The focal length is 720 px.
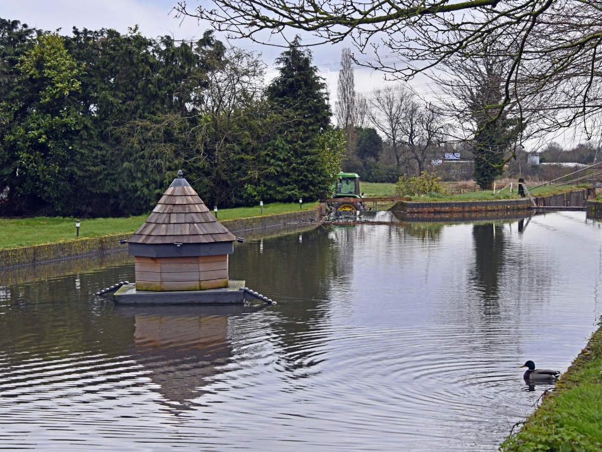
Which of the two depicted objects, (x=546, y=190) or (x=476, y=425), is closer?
(x=476, y=425)

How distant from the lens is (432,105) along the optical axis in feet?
36.3

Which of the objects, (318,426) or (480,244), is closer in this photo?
(318,426)

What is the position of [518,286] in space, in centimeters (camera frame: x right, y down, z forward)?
(527, 147, 1755)

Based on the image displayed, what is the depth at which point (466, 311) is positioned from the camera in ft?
48.3

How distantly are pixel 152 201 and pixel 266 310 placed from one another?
2433 cm

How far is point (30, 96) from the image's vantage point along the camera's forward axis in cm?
3592

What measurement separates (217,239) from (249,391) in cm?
647

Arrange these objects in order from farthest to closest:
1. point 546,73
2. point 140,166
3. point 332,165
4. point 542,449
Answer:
point 332,165
point 140,166
point 546,73
point 542,449

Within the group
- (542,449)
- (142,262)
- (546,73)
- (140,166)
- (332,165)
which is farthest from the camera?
(332,165)

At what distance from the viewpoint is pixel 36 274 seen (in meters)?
19.9

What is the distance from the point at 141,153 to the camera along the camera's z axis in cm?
3769

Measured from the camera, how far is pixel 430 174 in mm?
52708

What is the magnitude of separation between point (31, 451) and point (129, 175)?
31.8 m

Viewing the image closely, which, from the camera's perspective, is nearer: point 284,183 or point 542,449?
point 542,449

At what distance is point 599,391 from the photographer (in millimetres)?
6942

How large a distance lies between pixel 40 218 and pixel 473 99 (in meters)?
28.1

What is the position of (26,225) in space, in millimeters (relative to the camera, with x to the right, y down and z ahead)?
(-12008, -41, 31783)

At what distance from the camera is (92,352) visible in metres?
11.8

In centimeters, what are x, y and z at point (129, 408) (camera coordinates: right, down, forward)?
(-207, 220, 877)

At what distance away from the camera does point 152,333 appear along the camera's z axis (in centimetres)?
1308

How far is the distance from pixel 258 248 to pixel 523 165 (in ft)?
141

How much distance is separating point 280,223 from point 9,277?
1834 cm
